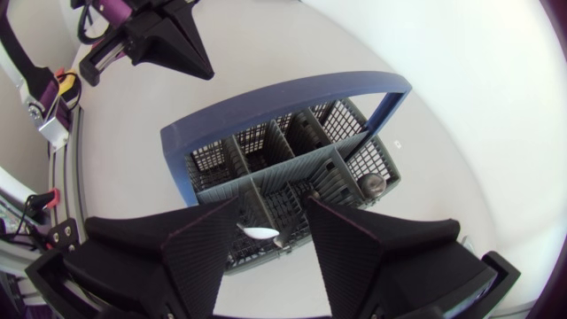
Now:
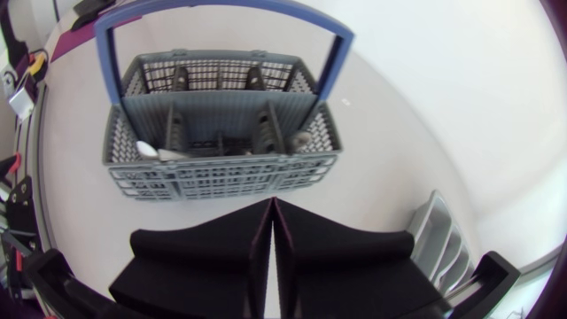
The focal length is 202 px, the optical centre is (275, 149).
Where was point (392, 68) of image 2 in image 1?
[438, 100]
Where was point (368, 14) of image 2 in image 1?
[419, 41]
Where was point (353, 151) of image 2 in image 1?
[400, 198]
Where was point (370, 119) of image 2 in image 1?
[418, 161]
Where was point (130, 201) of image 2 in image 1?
hidden
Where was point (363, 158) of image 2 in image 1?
[409, 205]
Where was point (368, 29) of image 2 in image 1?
[417, 57]
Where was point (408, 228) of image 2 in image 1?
hidden
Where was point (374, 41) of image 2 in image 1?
[423, 69]
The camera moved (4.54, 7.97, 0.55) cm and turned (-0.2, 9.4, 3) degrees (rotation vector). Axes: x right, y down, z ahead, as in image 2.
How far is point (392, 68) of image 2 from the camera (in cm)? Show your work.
In image 1: (438, 100)
Lens distortion: too large to triangulate
Depth ≈ 53.2 cm
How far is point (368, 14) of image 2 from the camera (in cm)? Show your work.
In image 1: (419, 41)
Lens distortion: too large to triangulate
Depth ≈ 49.1 cm
